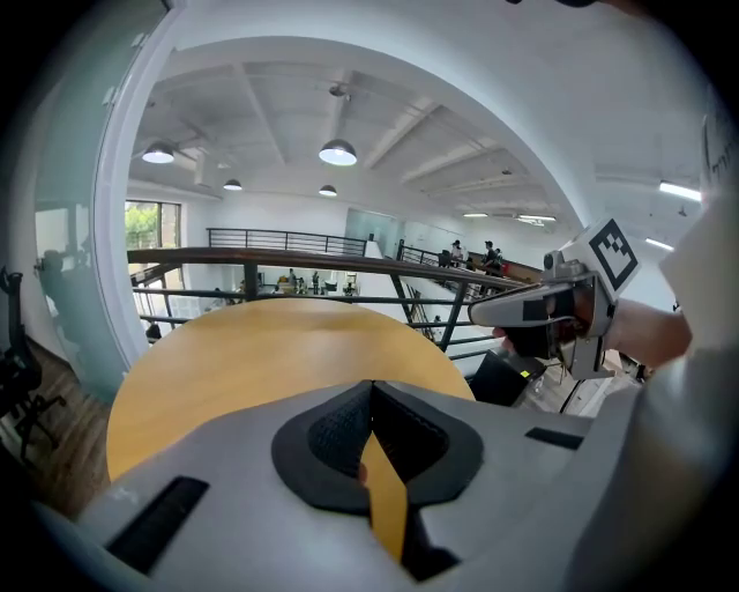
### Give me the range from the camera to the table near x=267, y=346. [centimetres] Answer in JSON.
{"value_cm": 47.5}

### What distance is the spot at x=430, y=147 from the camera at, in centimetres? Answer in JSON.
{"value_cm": 361.8}

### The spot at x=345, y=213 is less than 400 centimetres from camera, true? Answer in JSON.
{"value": false}

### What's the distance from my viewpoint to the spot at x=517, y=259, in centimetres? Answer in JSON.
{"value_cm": 520.5}

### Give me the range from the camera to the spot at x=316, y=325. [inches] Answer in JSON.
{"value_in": 25.3}

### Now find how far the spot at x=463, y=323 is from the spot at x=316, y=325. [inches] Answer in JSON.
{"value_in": 46.4}

